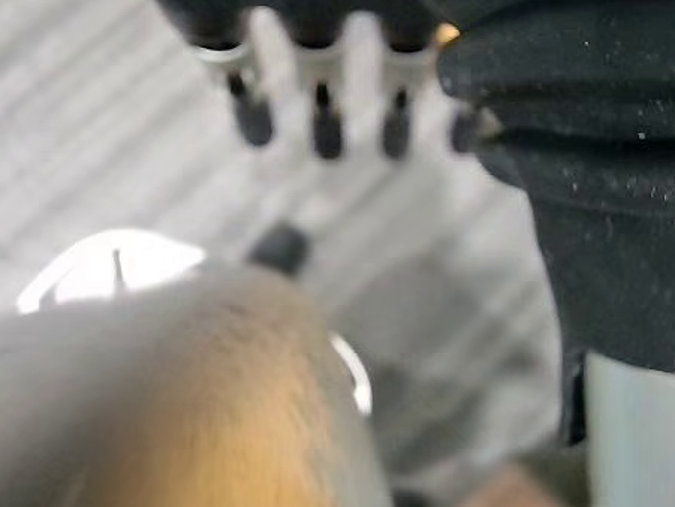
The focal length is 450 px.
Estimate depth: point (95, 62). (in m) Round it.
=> 0.55
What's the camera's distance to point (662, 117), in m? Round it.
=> 0.05
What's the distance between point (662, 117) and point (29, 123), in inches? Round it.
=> 26
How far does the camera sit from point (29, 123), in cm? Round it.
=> 54
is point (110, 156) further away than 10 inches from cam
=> yes
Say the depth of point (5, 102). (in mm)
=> 540
